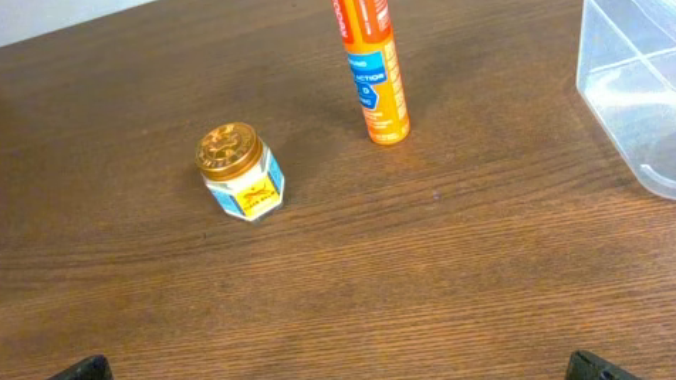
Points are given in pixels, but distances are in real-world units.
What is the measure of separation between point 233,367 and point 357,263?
0.277 ft

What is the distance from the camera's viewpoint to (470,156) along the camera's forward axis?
0.925 feet

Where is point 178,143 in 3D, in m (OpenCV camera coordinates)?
(-0.128, -0.037, 0.374)

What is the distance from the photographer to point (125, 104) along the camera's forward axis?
439 millimetres

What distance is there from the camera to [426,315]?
22.2 cm

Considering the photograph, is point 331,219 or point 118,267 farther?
point 118,267

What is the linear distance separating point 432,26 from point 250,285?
10.28 inches

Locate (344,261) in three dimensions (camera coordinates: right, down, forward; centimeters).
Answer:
(0.4, 4.0, 25.5)

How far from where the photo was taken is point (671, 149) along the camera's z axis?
207 millimetres

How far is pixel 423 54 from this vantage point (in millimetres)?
364

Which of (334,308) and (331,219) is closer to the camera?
(334,308)

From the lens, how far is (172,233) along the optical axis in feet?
1.010

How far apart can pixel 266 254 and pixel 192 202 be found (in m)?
0.082

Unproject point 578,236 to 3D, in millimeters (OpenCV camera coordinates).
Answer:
(121, 23, 228)

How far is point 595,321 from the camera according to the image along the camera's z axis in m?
0.199

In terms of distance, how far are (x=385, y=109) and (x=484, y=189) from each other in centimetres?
7.7

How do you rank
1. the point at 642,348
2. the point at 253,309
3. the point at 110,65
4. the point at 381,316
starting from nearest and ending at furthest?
the point at 642,348 < the point at 381,316 < the point at 253,309 < the point at 110,65

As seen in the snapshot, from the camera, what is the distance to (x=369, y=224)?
0.881ft

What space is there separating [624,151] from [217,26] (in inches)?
15.97

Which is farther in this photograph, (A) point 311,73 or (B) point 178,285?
(A) point 311,73

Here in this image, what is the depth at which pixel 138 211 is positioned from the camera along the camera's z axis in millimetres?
332

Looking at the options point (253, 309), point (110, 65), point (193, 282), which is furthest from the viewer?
point (110, 65)

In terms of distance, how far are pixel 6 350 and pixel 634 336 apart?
344 millimetres
